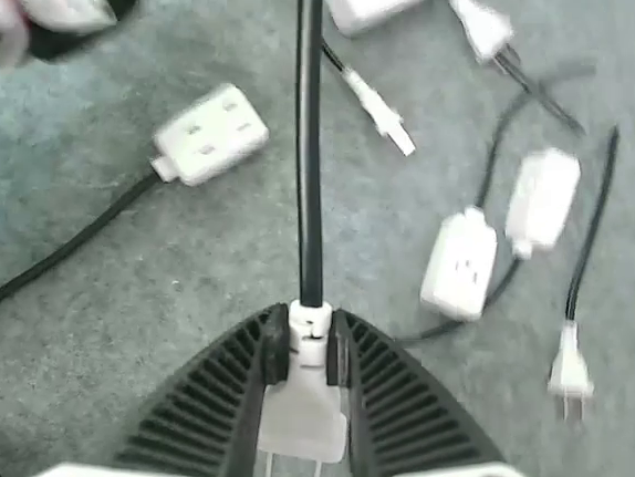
the white plug at (x=220, y=128) how wide Answer: It's about 0.035m across.
